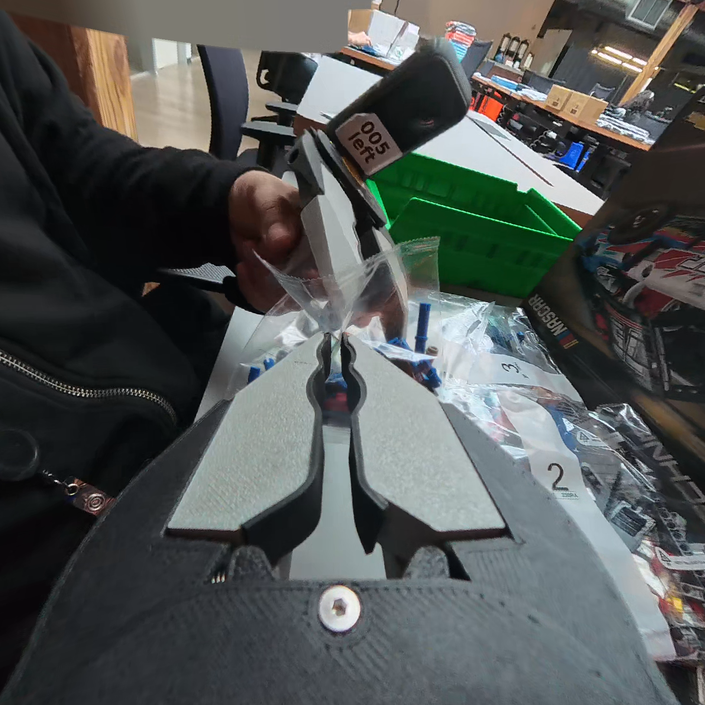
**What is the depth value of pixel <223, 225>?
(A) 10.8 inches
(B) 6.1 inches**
A

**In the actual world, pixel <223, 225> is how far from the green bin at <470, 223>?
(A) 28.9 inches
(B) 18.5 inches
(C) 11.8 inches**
C

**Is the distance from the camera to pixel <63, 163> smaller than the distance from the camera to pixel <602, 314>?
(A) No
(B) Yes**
B

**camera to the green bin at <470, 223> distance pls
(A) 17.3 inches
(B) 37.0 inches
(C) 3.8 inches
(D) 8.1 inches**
A

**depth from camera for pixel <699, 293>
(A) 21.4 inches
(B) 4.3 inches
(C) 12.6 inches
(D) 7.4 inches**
C

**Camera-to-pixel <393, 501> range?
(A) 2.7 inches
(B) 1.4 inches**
A

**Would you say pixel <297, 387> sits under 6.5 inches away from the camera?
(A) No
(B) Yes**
B

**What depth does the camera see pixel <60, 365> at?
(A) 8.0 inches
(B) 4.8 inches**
A

